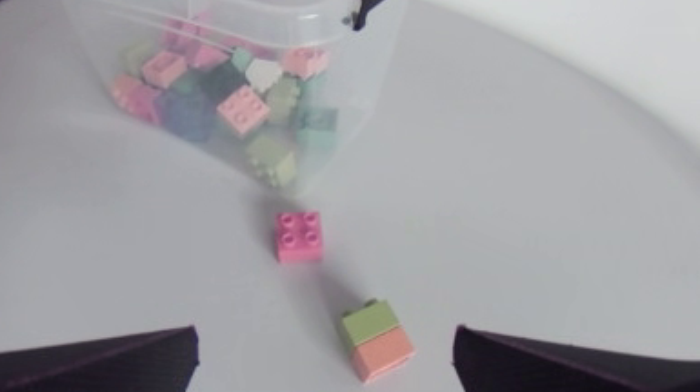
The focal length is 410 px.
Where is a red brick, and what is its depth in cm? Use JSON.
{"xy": [299, 236], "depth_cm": 28.7}
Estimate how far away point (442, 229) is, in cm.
31.9
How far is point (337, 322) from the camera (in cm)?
27.6
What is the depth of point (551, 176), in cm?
35.7
